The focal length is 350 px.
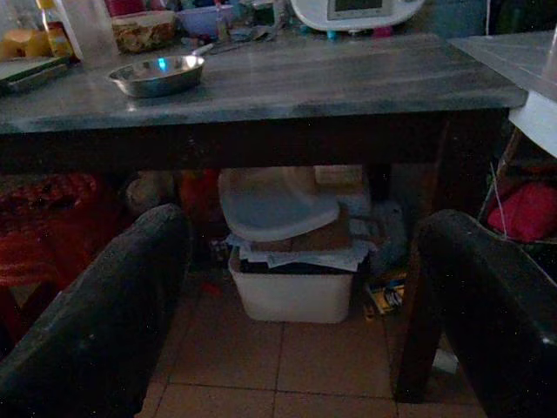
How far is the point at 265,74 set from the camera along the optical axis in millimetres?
531

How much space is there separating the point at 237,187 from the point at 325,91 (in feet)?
2.040

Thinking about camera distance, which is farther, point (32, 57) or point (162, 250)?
point (32, 57)

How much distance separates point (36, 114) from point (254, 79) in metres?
0.301

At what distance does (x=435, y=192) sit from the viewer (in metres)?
0.474

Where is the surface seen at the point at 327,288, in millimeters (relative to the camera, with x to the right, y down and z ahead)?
(127, 221, 917)

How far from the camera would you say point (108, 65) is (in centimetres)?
72.5

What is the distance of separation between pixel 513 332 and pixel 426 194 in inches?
18.34

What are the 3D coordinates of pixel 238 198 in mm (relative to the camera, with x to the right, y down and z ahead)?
(-113, -16, 983)

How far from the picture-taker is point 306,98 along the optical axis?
1.363ft

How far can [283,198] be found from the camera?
0.961 metres

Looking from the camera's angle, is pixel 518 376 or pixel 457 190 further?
pixel 457 190

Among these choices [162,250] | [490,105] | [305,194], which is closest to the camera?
[162,250]

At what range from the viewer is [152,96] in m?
0.479

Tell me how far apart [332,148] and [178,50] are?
1.730 ft

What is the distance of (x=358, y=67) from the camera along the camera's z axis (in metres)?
0.512

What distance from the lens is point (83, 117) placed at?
45.1cm

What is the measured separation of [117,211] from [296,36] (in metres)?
0.586

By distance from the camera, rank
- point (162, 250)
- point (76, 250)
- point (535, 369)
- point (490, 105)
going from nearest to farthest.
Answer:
point (535, 369) < point (162, 250) < point (490, 105) < point (76, 250)

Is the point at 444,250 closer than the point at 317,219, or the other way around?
the point at 444,250

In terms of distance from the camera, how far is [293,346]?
0.957 meters

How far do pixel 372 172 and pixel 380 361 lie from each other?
56.6cm

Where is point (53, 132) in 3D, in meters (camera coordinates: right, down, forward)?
(-0.306, -0.096, 0.476)
